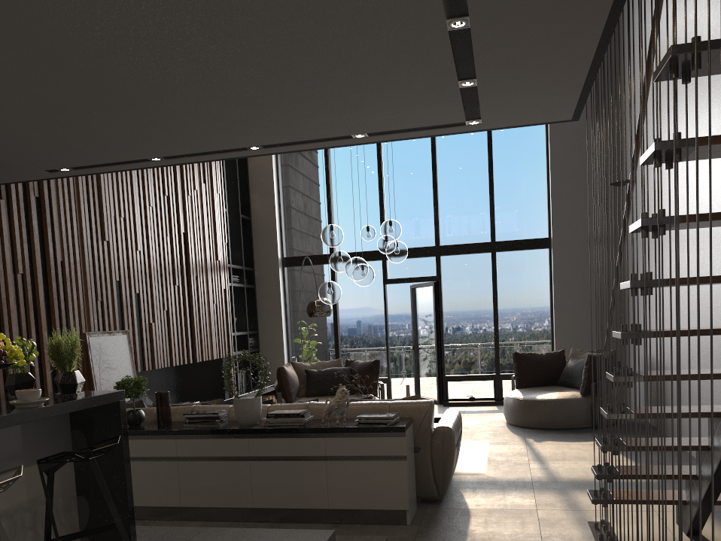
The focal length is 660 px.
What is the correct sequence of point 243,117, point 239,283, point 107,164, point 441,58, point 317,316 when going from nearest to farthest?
point 441,58 < point 243,117 < point 107,164 < point 317,316 < point 239,283

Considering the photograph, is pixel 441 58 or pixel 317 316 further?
pixel 317 316

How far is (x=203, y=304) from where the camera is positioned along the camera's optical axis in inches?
338

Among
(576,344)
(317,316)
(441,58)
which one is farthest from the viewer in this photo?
(576,344)

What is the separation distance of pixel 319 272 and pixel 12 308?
6146mm

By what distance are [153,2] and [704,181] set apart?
486 centimetres

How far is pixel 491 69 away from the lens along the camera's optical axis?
11.3 feet

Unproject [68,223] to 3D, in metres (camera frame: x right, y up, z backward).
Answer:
(-2.63, 0.41, -6.06)

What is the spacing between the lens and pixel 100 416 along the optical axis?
3265mm

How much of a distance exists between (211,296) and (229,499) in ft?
14.8

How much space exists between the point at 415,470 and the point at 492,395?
18.8 feet

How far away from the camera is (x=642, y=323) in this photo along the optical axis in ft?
27.2

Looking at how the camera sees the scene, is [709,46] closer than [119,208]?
Yes

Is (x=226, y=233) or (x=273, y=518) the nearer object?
(x=273, y=518)

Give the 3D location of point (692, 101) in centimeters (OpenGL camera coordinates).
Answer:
(294, 148, -615)

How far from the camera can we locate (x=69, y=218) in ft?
19.9

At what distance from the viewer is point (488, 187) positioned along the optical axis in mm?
10500

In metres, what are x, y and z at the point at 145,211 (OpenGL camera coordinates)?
(-2.37, 0.64, -7.43)

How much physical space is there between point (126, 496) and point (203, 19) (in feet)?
7.32

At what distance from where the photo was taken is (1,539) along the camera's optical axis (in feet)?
7.66

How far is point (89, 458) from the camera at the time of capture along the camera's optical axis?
2.71 meters

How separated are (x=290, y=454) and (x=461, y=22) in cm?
298

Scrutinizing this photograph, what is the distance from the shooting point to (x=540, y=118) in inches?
171
